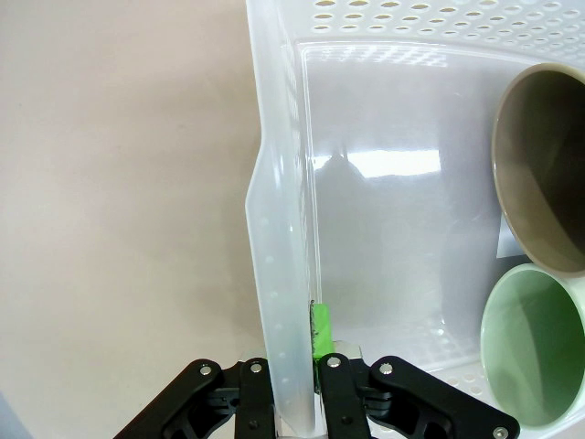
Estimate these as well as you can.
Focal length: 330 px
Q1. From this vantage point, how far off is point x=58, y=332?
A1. The camera is 174 mm from point x=58, y=332.

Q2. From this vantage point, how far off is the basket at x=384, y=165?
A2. The camera is 159 mm from the basket at x=384, y=165.

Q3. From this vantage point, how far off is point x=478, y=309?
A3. The camera is 186 mm from point x=478, y=309.

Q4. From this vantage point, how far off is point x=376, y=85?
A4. The camera is 149 mm from point x=376, y=85.

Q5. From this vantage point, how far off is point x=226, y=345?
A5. The camera is 185 mm from point x=226, y=345.

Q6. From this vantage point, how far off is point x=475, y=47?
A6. The camera is 139 mm from point x=475, y=47.

